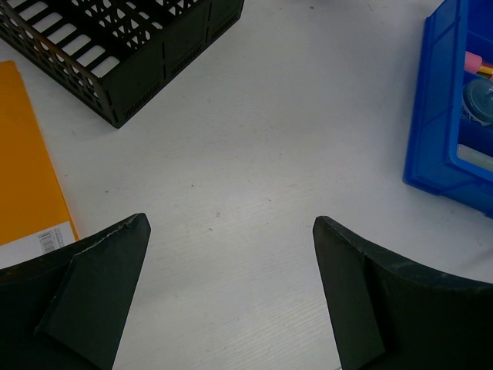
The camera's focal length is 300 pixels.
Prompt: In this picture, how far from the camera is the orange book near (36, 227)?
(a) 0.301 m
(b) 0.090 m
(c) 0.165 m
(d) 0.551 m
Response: (a)

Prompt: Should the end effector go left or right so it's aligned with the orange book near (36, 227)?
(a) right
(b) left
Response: (b)

